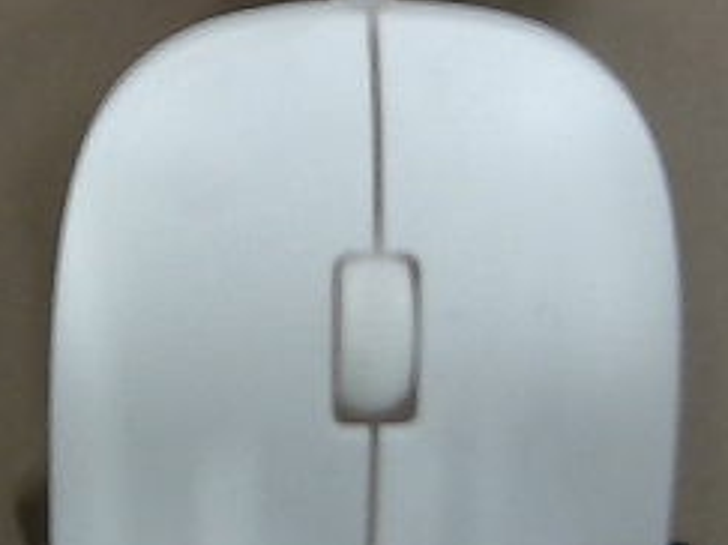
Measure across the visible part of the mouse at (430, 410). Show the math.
Actual size: about 5.6 cm
Endpoints: (52, 410), (675, 410)
Size in the image = 675 - 52 = 623 px
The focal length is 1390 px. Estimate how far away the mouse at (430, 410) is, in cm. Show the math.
Depth = focal length * actual size / size in the image = 1390 * 5.6 / 623 = 12.5 cm
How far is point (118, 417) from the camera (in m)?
0.12
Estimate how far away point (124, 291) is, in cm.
12.0
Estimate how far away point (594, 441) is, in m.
0.12
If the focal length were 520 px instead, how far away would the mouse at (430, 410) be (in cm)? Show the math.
Depth = focal length * actual size / size in the image = 520 * 5.6 / 623 = 4.7 cm
